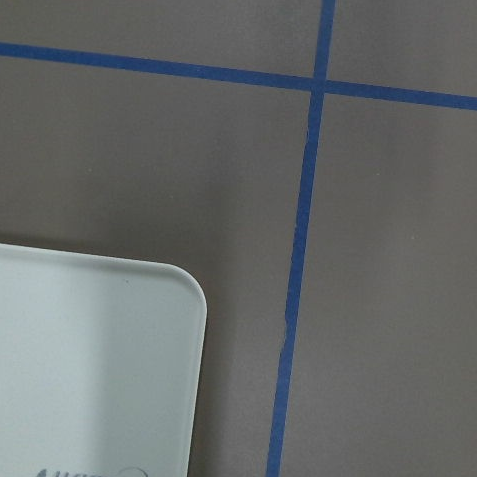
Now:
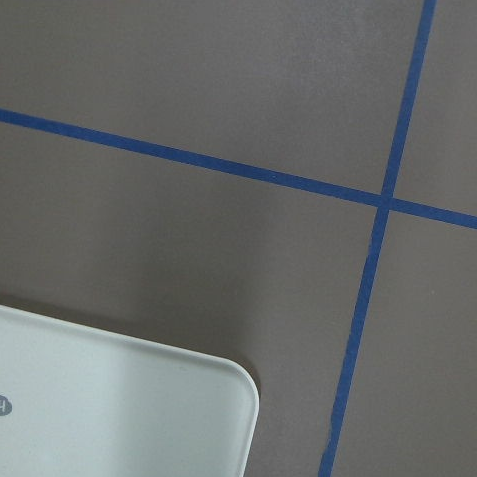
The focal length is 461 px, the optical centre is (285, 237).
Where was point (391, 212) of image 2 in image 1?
[326, 95]
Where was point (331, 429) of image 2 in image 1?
[287, 326]
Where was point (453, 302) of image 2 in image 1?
[400, 182]
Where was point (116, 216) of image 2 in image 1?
[39, 131]
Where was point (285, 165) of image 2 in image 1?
[210, 58]
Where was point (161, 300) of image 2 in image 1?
[96, 213]
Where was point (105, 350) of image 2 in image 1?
[44, 269]
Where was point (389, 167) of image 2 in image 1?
[319, 48]
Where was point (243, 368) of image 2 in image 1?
[186, 272]
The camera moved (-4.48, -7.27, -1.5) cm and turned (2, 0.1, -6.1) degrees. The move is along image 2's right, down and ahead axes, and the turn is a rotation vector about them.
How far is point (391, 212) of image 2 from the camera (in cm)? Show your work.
Same point in image 1: (326, 95)
Lens distortion: small
Without the rotation = (326, 95) rotated by (-2, -0.1, 6.1) degrees = (339, 117)
Shift in y = 117 − 212 = -95 px
Pixels from centre = 117 − 237 = -120 px
Depth = (focal length × move down − pixels from centre × move ahead) / shift = (461 × (-7.27) − (-120) × (-1.5)) / (-95) = (-3351.47 − 180) / (-95) = -3531.47 / (-95) = 37.2 cm
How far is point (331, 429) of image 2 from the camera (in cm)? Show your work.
Same point in image 1: (287, 326)
Lens distortion: small
Without the rotation = (287, 326) rotated by (-2, -0.1, 6.1) degrees = (276, 342)
Shift in y = 342 − 429 = -87 px
Pixels from centre = 342 − 237 = 105 px
Depth = (focal length × move down − pixels from centre × move ahead) / shift = (461 × (-7.27) − 105 × (-1.5)) / (-87) = (-3351.47 − (-157.5)) / (-87) = -3193.97 / (-87) = 36.7 cm
